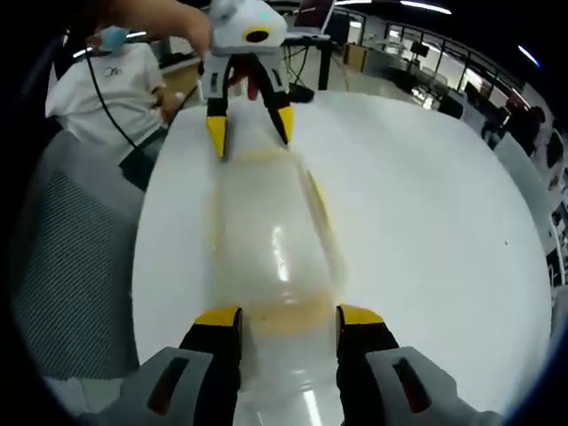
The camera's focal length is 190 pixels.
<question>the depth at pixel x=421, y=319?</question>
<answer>5.0 inches.</answer>
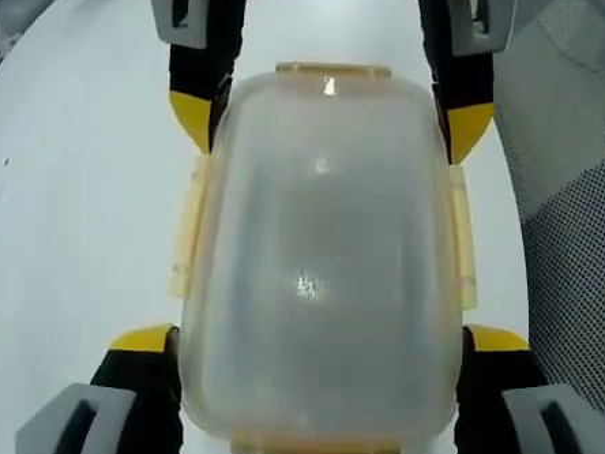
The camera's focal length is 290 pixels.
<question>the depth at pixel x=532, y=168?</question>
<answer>7.7 inches.</answer>
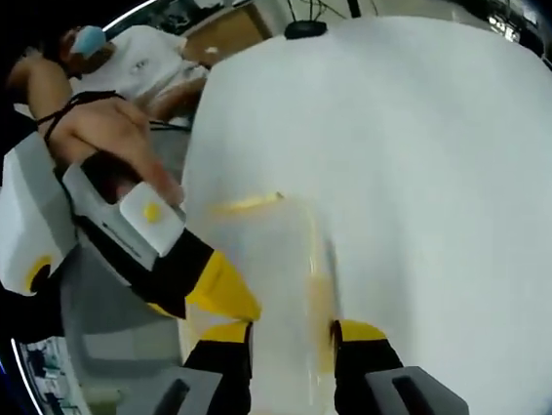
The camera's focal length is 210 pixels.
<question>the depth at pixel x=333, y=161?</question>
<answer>8.5 inches.</answer>
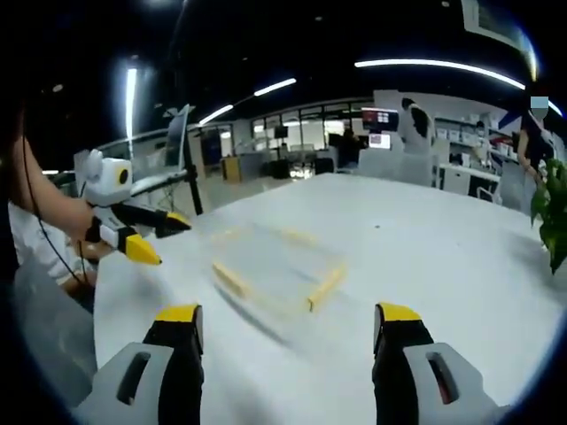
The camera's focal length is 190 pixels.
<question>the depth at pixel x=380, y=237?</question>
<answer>14.3 inches.</answer>
